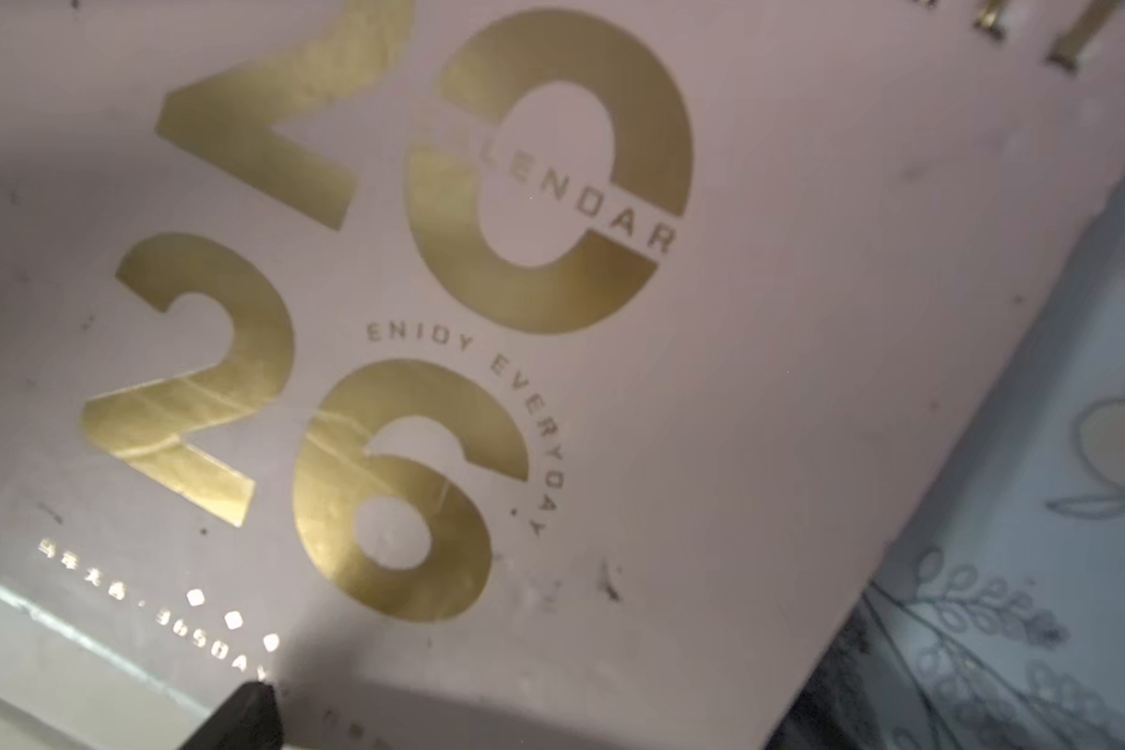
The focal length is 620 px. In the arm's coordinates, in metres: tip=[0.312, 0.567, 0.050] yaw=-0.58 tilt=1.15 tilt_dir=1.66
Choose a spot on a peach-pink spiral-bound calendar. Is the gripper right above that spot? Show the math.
Peach-pink spiral-bound calendar: at (495, 188)
Where the gripper would land: (510, 714)
Offset right in the picture ≈ 0.035 m (measured in the arm's xy plane; from this camera angle, the point appears left of the landing spot)
Offset up in the picture ≈ 0.059 m
Picture right, in the arm's axes = (cos(yaw), sin(yaw)) = (cos(-0.58), sin(-0.58)) = (0.836, -0.548)
Picture up, in the arm's axes = (-sin(yaw), cos(yaw)) = (0.548, 0.836)
Move = offset right × picture right + offset up × picture up = 0.035 × (0.836, -0.548) + 0.059 × (0.548, 0.836) = (0.062, 0.030) m
New position = tip + move = (0.312, 0.567) + (0.062, 0.030) = (0.374, 0.597) m
Length of the move = √(0.062² + 0.030²) = 0.069 m
Lined up (within 0.02 m)? 0.069 ≥ 0.02, so no
